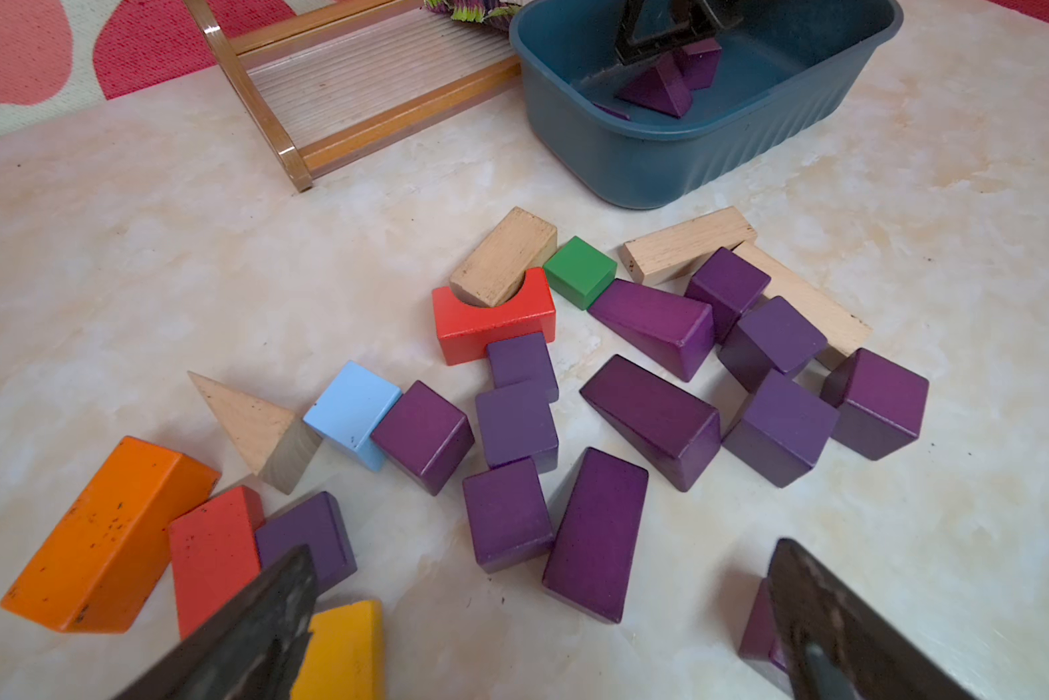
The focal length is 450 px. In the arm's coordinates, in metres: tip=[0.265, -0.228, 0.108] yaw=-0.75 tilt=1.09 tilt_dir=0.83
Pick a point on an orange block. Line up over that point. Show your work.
Orange block: pixel (106, 540)
Spot straight below the gripper: (541, 602)
Gap right in the picture ≈ -0.159 m
Gap up in the picture ≈ 0.016 m
Picture right, in the arm's axes = (cos(yaw), sin(yaw)) = (cos(-0.75), sin(-0.75)) = (0.732, -0.682)
Picture up, in the arm's axes = (-sin(yaw), cos(yaw)) = (0.682, 0.732)
Move = gap right × picture right + gap up × picture up = -0.159 × (0.732, -0.682) + 0.016 × (0.682, 0.732) = (-0.105, 0.120) m
New position = tip + move = (0.265, -0.228) + (-0.105, 0.120) = (0.160, -0.108) m
Distance to move = √((-0.105)² + 0.120²) = 0.159 m
Lined up to begin with (within 0.02 m)? 0.159 ≥ 0.02, so no
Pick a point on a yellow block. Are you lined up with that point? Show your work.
Yellow block: pixel (341, 657)
Spot straight below the gripper: (541, 602)
Gap right in the picture ≈ -0.069 m
Gap up in the picture ≈ -0.017 m
Picture right, in the arm's axes = (cos(yaw), sin(yaw)) = (cos(-0.75), sin(-0.75)) = (0.732, -0.682)
Picture up, in the arm's axes = (-sin(yaw), cos(yaw)) = (0.682, 0.732)
Move = gap right × picture right + gap up × picture up = -0.069 × (0.732, -0.682) + (-0.017) × (0.682, 0.732) = (-0.062, 0.035) m
New position = tip + move = (0.265, -0.228) + (-0.062, 0.035) = (0.203, -0.193) m
Distance to move = √((-0.062)² + 0.035²) = 0.071 m
Lined up (within 0.02 m)? 0.071 ≥ 0.02, so no
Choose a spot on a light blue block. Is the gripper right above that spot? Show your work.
Light blue block: pixel (351, 415)
Spot straight below the gripper: (541, 602)
Gap right in the picture ≈ -0.079 m
Gap up in the picture ≈ 0.061 m
Picture right, in the arm's axes = (cos(yaw), sin(yaw)) = (cos(-0.75), sin(-0.75)) = (0.732, -0.682)
Picture up, in the arm's axes = (-sin(yaw), cos(yaw)) = (0.682, 0.732)
Move = gap right × picture right + gap up × picture up = -0.079 × (0.732, -0.682) + 0.061 × (0.682, 0.732) = (-0.016, 0.099) m
New position = tip + move = (0.265, -0.228) + (-0.016, 0.099) = (0.249, -0.129) m
Distance to move = √((-0.016)² + 0.099²) = 0.100 m
Lined up (within 0.02 m)? 0.100 ≥ 0.02, so no
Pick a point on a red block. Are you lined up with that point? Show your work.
Red block: pixel (209, 554)
Spot straight below the gripper: (541, 602)
Gap right in the picture ≈ -0.128 m
Gap up in the picture ≈ 0.014 m
Picture right, in the arm's axes = (cos(yaw), sin(yaw)) = (cos(-0.75), sin(-0.75)) = (0.732, -0.682)
Picture up, in the arm's axes = (-sin(yaw), cos(yaw)) = (0.682, 0.732)
Move = gap right × picture right + gap up × picture up = -0.128 × (0.732, -0.682) + 0.014 × (0.682, 0.732) = (-0.084, 0.098) m
New position = tip + move = (0.265, -0.228) + (-0.084, 0.098) = (0.181, -0.130) m
Distance to move = √((-0.084)² + 0.098²) = 0.129 m
Lined up (within 0.02 m)? 0.129 ≥ 0.02, so no
